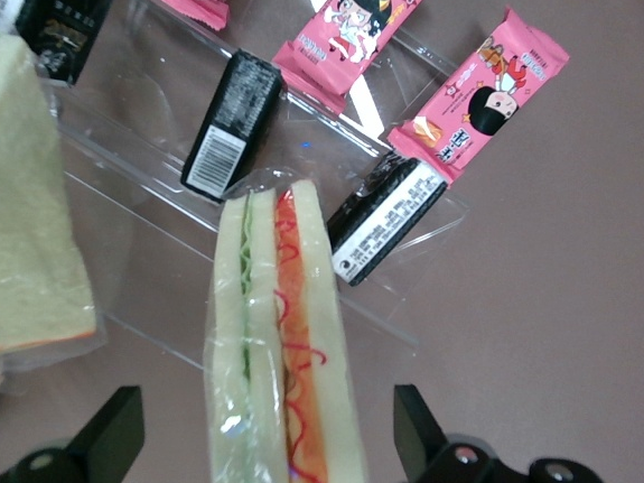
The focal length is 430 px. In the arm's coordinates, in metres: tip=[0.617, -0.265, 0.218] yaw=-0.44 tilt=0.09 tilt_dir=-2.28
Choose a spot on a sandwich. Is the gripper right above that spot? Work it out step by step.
Sandwich: at (286, 442)
Where the gripper would land: (272, 389)
Gap right in the picture ~ 0.005 m
Gap up in the picture ~ -0.013 m
Picture right, in the arm's axes = (cos(yaw), sin(yaw)) = (cos(-0.44), sin(-0.44)) = (0.905, -0.426)
Picture up, in the arm's axes = (-sin(yaw), cos(yaw)) = (0.426, 0.905)
Move = gap right * picture right + gap up * picture up = 0.005 * (0.905, -0.426) + (-0.013) * (0.426, 0.905) = (-0.001, -0.014) m
New position = tip + move = (0.617, -0.265) + (-0.001, -0.014) = (0.616, -0.279) m
Length of the move = sqrt((-0.001)**2 + (-0.014)**2) = 0.014 m
Lined up (within 0.02 m)? 0.014 < 0.02, so yes
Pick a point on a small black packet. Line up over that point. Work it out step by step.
Small black packet: at (241, 111)
Where the gripper would land: (272, 389)
Gap right in the picture ~ -0.019 m
Gap up in the picture ~ 0.103 m
Picture right, in the arm's axes = (cos(yaw), sin(yaw)) = (cos(-0.44), sin(-0.44)) = (0.905, -0.426)
Picture up, in the arm's axes = (-sin(yaw), cos(yaw)) = (0.426, 0.905)
Move = gap right * picture right + gap up * picture up = -0.019 * (0.905, -0.426) + 0.103 * (0.426, 0.905) = (0.027, 0.101) m
New position = tip + move = (0.617, -0.265) + (0.027, 0.101) = (0.644, -0.164) m
Length of the move = sqrt(0.027**2 + 0.101**2) = 0.105 m
Lined up to begin with (within 0.02 m)? 0.105 >= 0.02, so no
